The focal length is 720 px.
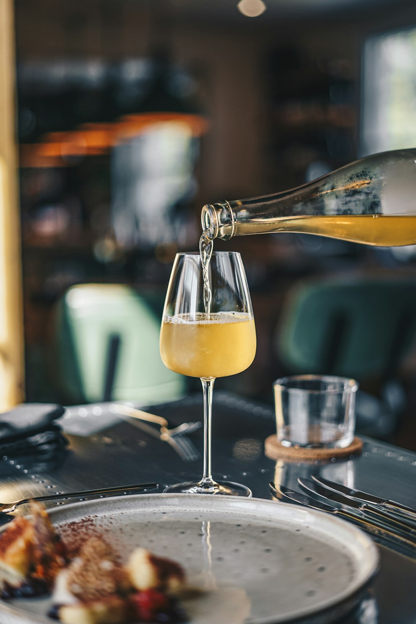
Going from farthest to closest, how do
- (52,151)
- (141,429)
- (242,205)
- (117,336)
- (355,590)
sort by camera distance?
(52,151), (117,336), (141,429), (242,205), (355,590)

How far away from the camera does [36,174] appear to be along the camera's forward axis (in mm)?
5441

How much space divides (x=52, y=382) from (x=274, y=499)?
7.09 feet

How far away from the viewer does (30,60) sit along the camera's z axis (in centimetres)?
559

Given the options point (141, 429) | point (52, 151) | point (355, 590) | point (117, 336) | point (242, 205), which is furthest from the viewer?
point (52, 151)

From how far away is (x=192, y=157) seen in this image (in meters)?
6.11

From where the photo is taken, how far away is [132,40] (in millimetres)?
5867

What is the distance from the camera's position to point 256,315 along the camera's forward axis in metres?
4.00

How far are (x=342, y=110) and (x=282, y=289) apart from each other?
2.07 meters

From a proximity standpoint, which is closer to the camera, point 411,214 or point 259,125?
point 411,214

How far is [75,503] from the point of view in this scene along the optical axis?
70 cm

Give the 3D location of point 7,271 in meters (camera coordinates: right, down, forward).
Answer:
(-0.79, -0.16, 2.84)

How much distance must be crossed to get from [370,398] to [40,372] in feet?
4.77

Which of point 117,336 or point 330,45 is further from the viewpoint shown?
point 330,45

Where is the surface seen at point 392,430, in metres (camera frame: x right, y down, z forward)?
(0.63, 0.40, 2.47)

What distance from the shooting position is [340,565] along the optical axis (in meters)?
0.58

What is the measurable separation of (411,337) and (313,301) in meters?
0.38

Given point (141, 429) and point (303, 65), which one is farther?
point (303, 65)

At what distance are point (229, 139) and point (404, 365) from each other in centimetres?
242

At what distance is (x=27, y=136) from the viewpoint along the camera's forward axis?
17.0ft

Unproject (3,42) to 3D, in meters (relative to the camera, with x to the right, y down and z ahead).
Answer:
(-0.78, -1.04, 2.79)

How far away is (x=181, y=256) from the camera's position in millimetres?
875

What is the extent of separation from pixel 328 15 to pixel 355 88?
64 centimetres
